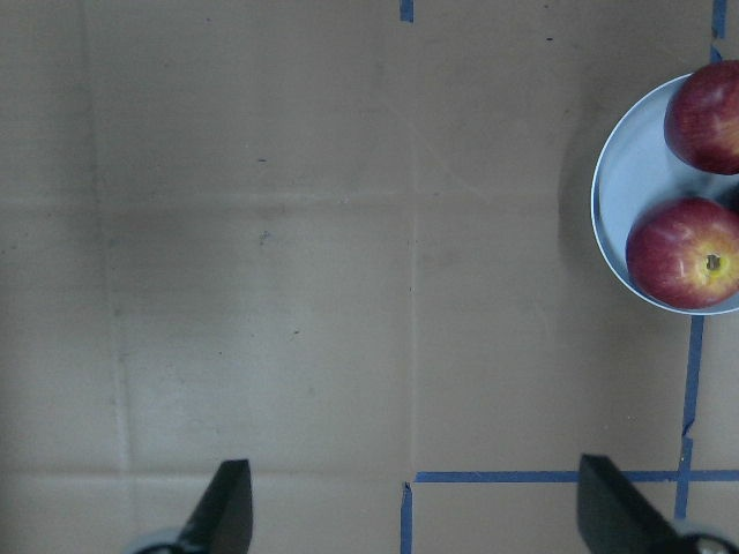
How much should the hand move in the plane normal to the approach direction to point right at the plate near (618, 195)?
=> 0.177m to the right, 0.095m up
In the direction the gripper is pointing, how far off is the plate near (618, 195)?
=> 0.270m
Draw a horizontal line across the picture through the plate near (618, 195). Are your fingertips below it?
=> yes
